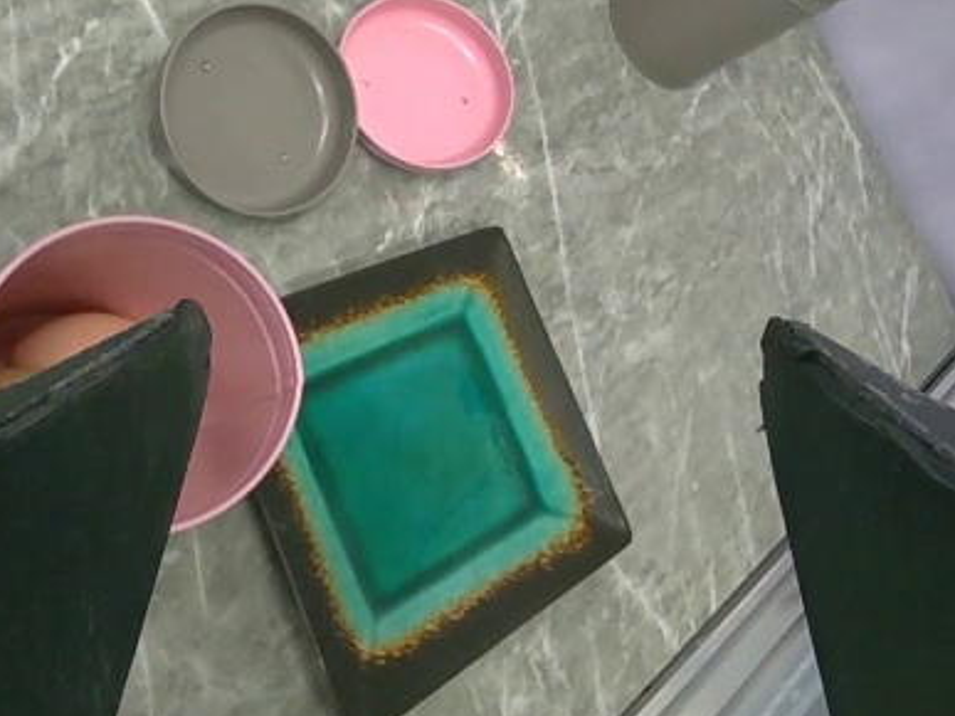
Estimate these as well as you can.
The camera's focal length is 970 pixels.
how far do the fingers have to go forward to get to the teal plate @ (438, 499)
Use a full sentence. Ignoring sideways offset, the teal plate @ (438, 499) is ahead of the fingertips along the gripper's axis by 5.3 in.
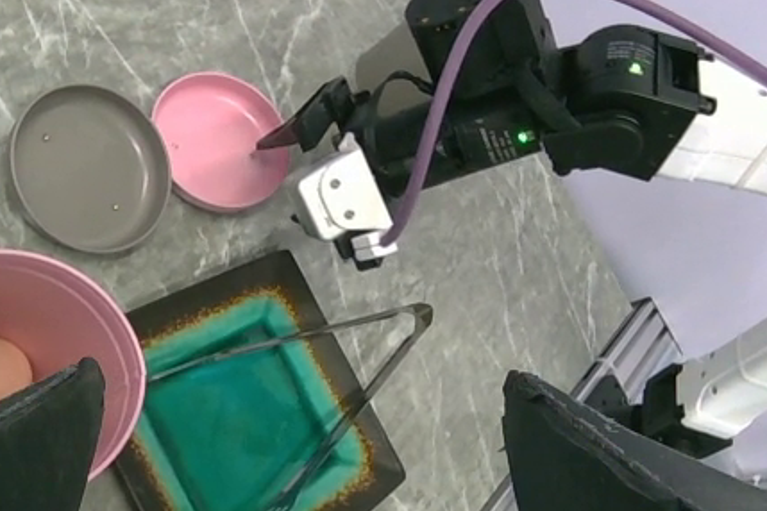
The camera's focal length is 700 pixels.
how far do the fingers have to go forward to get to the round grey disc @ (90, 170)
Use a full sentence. Ignoring sideways offset, the round grey disc @ (90, 170) is ahead of the fingertips along the gripper's axis by 11.7 in.
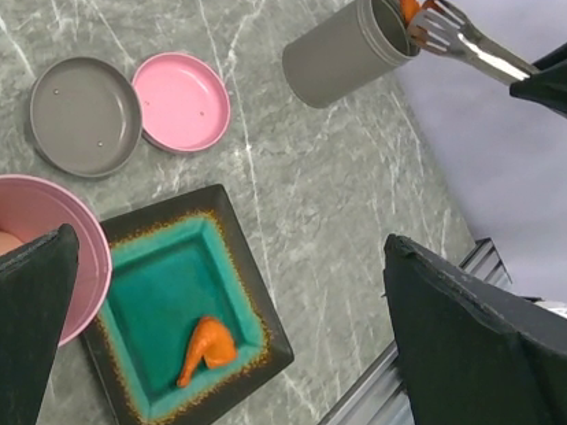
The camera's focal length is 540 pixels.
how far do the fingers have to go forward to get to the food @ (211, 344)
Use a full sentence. Ignoring sideways offset, the food @ (211, 344) is ahead of the fingertips along the gripper's axis by 4.8 in.
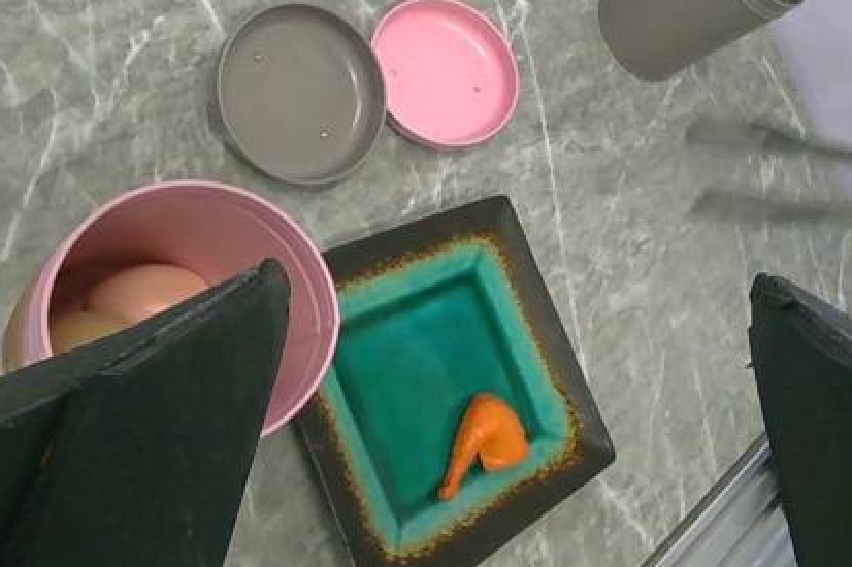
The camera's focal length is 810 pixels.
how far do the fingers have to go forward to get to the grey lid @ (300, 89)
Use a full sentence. Ignoring sideways offset, the grey lid @ (300, 89) is ahead of the fingertips along the gripper's axis by 11.6 in.
